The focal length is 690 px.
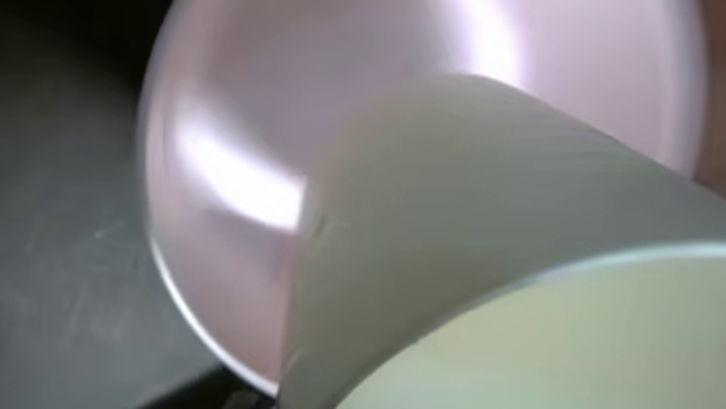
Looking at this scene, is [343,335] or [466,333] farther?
[466,333]

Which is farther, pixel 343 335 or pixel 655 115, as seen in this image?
pixel 655 115

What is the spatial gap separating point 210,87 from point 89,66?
0.028 meters

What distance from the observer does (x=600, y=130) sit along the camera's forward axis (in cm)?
16.7

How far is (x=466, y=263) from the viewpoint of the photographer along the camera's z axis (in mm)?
79

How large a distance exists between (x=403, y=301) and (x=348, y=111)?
0.314 ft

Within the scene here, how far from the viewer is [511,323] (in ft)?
0.475

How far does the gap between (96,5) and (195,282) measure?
0.216 feet

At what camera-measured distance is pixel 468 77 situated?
17.2cm

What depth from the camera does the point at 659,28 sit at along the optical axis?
15.2 centimetres

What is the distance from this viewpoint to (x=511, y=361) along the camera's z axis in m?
0.141

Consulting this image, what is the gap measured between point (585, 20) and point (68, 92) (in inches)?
4.63

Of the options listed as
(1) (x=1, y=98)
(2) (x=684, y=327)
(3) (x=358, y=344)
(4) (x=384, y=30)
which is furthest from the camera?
(4) (x=384, y=30)

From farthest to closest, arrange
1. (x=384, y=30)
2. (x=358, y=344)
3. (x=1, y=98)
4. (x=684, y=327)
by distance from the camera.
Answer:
(x=384, y=30) → (x=1, y=98) → (x=684, y=327) → (x=358, y=344)

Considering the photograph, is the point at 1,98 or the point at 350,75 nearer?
the point at 1,98

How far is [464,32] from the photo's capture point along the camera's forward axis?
170 mm

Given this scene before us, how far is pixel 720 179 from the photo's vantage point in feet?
0.776

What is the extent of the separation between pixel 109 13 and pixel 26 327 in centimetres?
8.0

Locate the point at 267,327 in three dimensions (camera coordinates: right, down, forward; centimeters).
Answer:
(-2.2, 2.8, 15.7)

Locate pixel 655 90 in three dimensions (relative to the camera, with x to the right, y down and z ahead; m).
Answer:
(0.063, -0.025, 0.158)

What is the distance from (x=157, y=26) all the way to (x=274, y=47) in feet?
0.090

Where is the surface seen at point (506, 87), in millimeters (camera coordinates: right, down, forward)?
(34, -28, 169)

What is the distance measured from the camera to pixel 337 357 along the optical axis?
3.05 inches
